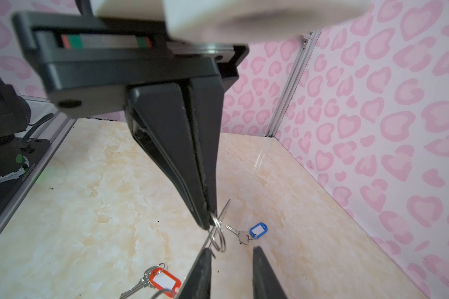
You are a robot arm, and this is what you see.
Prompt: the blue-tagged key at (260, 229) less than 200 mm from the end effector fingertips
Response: No.

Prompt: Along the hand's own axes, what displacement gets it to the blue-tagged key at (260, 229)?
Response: Right 62 mm, down 205 mm, forward 202 mm.

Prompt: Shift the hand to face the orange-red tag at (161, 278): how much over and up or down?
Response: Left 100 mm, down 173 mm.

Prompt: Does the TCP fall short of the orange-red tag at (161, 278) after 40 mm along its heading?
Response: Yes.

